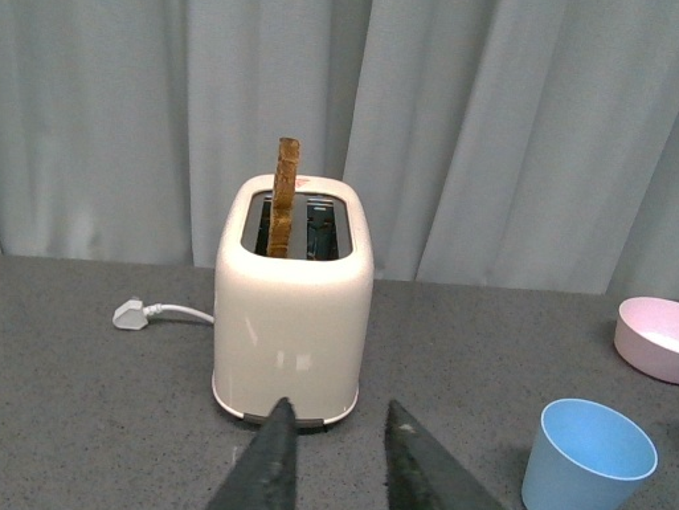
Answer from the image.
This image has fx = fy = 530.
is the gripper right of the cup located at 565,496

Nope

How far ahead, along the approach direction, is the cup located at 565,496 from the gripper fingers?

The approach-axis offset between the TCP and the cup located at 565,496 is 0.184 m.

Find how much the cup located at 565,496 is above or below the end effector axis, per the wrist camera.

According to the wrist camera, the cup located at 565,496 sits relative to the claw's center line at 0.228 m down.

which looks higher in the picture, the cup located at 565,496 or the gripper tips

The gripper tips are higher in the picture.

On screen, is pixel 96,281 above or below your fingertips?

In the picture, pixel 96,281 is above the fingertips.

